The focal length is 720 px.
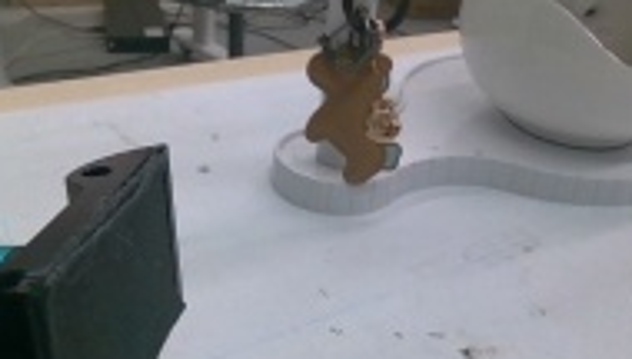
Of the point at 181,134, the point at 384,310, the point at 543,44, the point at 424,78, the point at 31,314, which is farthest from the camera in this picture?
the point at 424,78

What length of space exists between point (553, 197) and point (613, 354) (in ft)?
0.346

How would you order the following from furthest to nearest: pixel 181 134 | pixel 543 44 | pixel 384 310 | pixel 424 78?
pixel 424 78 > pixel 181 134 > pixel 543 44 > pixel 384 310

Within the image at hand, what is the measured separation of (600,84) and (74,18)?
2296 millimetres

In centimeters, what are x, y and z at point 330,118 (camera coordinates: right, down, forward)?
(0.7, -2.6, 30.3)

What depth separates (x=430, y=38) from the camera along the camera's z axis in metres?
0.580

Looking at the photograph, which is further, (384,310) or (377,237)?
(377,237)

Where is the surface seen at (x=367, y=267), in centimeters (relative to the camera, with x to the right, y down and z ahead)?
(2.1, 3.5, 28.3)

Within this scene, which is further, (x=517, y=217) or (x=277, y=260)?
(x=517, y=217)

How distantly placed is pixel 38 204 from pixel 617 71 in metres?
0.254

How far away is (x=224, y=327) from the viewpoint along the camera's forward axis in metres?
0.247

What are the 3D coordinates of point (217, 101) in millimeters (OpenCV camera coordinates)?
(-54, -43, 408)

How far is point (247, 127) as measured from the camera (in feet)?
1.250

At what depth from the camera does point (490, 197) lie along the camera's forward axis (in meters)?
0.339

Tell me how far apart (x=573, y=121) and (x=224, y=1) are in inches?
32.79

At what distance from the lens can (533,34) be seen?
32.6cm

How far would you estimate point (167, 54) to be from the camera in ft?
7.130

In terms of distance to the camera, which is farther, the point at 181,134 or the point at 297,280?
the point at 181,134

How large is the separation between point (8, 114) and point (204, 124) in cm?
9.6

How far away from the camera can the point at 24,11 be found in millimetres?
2368

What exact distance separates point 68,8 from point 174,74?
219.4 centimetres

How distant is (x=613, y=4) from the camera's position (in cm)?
32.6

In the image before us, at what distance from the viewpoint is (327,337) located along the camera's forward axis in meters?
0.247
